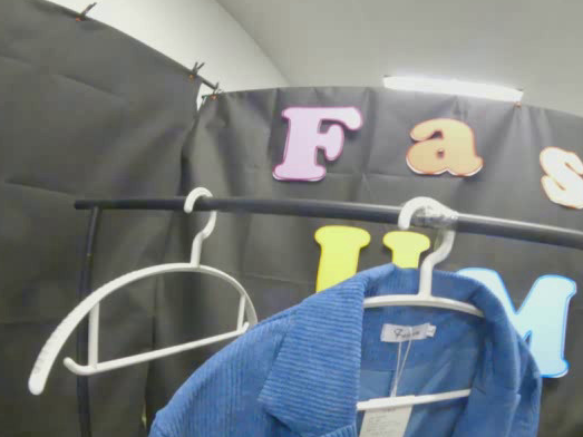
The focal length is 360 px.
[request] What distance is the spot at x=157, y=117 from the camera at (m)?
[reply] 1.303
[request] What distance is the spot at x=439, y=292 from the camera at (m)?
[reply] 0.310
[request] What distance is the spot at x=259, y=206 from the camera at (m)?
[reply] 0.382
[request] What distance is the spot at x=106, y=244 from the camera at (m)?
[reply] 1.038
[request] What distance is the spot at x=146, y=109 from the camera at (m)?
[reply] 1.248
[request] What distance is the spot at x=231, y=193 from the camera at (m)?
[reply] 1.322
